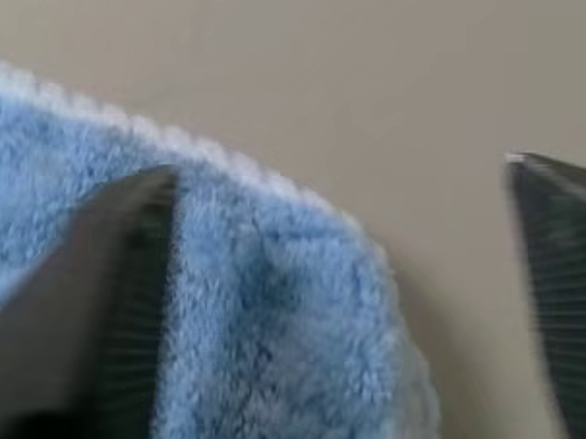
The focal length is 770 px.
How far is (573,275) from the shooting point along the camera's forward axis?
0.086 meters

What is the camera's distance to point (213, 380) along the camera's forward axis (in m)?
0.105

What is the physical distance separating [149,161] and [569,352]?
77 millimetres

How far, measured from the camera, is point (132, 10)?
166 mm

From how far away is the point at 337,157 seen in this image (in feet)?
0.449

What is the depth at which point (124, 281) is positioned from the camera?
0.073m

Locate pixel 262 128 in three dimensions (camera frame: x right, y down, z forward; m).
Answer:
(-0.006, -0.017, 0.141)

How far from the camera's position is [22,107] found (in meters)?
0.142

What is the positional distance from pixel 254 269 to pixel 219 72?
0.173 feet

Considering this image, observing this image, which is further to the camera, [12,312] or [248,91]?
[248,91]

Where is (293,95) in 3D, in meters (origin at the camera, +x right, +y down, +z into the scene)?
(0.000, -0.025, 0.150)

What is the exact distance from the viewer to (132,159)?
0.439 ft

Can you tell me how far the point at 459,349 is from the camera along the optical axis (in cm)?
11.1

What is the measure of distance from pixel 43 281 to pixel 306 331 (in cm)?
4.9

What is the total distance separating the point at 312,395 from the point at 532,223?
1.49 inches

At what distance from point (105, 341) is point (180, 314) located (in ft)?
0.141

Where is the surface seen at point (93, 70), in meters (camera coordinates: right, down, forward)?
(-0.040, -0.030, 0.150)

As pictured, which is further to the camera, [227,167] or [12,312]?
[227,167]

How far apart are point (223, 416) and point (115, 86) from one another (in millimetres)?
73

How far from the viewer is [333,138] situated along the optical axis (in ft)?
0.462
